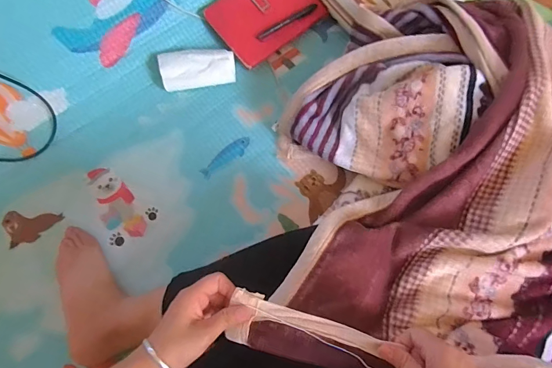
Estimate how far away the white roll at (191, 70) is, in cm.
71.8
